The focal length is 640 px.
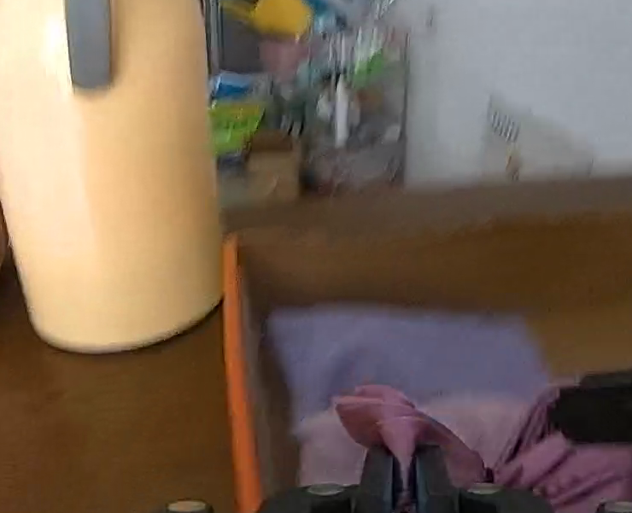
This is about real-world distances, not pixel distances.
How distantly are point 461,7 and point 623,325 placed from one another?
1444 millimetres

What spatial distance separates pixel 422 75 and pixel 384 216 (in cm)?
152.3

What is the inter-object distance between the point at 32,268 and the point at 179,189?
103 mm

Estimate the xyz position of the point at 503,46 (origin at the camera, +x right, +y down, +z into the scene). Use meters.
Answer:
(0.436, -0.512, 1.434)

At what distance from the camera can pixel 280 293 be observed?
1.177ft

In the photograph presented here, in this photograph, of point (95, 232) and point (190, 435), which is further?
point (95, 232)

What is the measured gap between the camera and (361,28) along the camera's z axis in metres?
2.027

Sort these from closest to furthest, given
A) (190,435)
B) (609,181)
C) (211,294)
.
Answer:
(190,435) → (211,294) → (609,181)

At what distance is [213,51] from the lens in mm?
2932

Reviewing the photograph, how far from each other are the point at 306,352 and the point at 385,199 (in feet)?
0.901

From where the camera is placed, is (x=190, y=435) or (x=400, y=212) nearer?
(x=190, y=435)

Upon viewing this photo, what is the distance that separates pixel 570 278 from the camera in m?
0.382

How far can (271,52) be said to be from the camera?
8.777 ft

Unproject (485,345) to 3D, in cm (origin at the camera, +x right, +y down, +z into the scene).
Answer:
(8.8, 4.6, 32.1)

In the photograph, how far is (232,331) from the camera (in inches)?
10.27

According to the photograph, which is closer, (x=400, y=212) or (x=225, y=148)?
(x=400, y=212)

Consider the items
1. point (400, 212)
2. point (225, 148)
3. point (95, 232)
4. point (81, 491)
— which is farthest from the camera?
point (225, 148)

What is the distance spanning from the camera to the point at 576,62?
3.842 feet

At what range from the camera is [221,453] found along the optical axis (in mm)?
298

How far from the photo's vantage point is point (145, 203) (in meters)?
0.340

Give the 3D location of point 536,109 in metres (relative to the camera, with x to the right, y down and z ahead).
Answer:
(0.481, -0.333, 1.333)

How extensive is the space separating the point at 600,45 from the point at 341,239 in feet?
3.220

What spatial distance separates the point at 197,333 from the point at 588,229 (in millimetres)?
250
